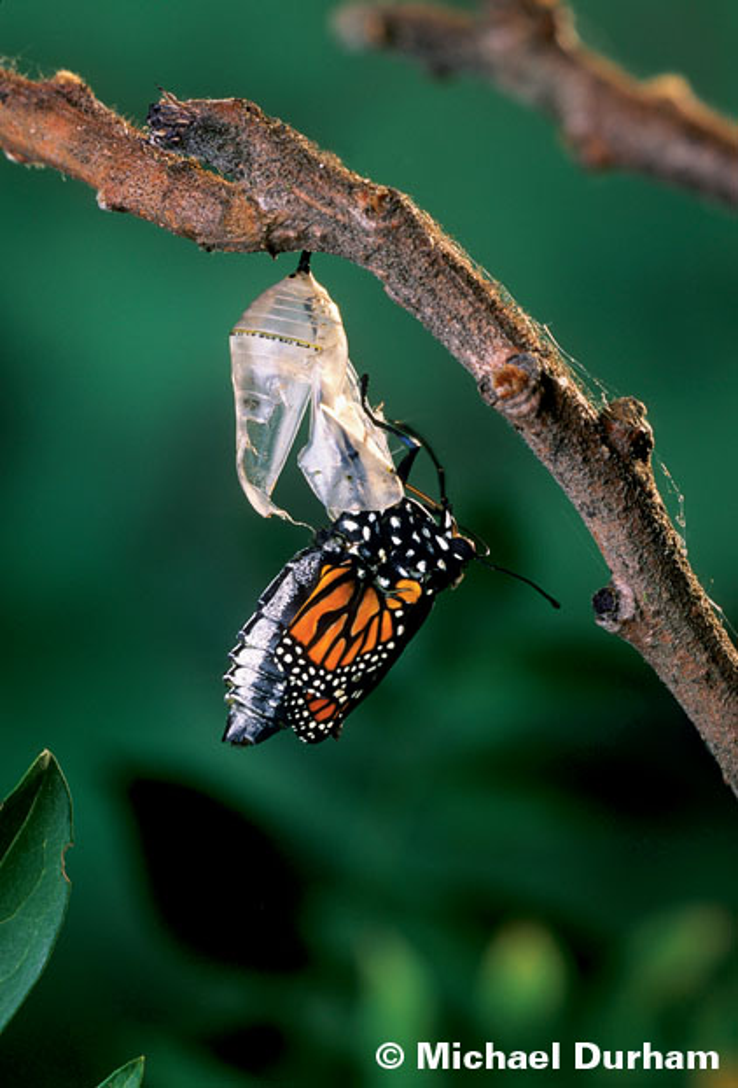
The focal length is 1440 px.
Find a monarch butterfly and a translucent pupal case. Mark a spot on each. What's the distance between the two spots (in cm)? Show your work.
Monarch butterfly: pixel (343, 616), depth ≈ 16.4 cm
Translucent pupal case: pixel (284, 392), depth ≈ 14.5 cm
Gap across the image ≈ 2.4 cm
Depth gap = 16.4 − 14.5 = 1.9 cm
Total distance = √(gap across the image² + depth gap²) = √(2.4² + 1.9²) = 3.1 cm
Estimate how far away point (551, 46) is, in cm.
7.9
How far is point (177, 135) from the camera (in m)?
0.11
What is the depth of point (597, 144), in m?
0.08
